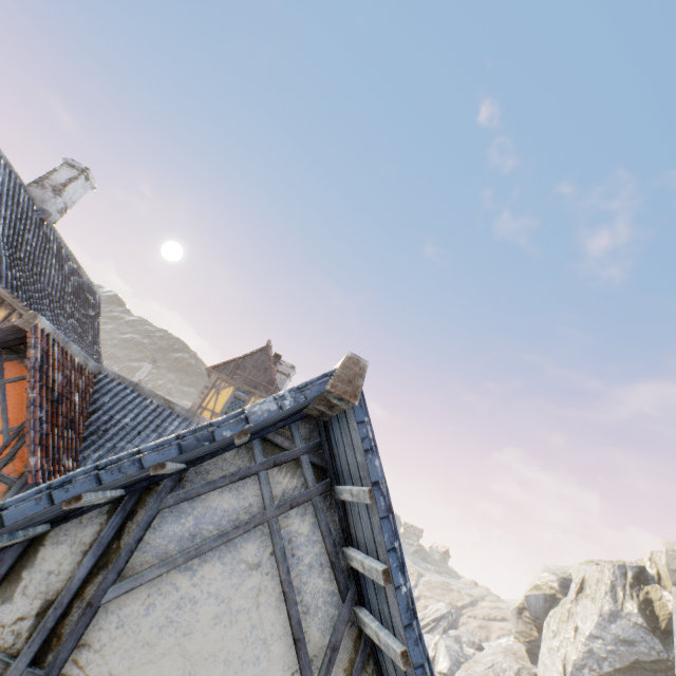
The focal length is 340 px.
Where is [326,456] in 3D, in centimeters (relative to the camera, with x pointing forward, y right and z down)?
(287, -9, 101)

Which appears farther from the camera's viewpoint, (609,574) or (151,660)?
(609,574)

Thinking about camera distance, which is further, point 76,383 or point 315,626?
point 76,383

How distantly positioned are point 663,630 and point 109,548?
131 feet

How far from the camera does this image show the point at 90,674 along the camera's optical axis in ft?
6.68

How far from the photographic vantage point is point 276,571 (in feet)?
8.20

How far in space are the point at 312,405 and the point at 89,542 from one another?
68.0 inches

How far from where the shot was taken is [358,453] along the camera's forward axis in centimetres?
226

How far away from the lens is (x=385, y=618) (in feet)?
7.10

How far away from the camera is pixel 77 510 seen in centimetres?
227

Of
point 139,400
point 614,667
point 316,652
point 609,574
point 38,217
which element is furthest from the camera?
point 609,574

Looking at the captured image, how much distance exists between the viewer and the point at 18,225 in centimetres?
978

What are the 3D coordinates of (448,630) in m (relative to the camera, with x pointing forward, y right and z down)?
(42.78, 13.97, 36.97)

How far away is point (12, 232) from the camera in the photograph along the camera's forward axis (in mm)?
9281

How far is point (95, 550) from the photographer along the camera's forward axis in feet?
7.29

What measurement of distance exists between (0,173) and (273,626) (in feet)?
41.3

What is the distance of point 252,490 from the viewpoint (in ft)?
8.69

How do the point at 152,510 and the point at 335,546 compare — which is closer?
the point at 152,510

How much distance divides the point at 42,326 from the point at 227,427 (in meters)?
6.17

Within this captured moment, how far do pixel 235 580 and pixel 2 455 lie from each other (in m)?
5.83

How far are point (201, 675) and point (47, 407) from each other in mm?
5584

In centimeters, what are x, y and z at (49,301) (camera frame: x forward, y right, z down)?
(1099, -939, -119)

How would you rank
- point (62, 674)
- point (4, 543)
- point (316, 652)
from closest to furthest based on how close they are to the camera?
1. point (4, 543)
2. point (62, 674)
3. point (316, 652)
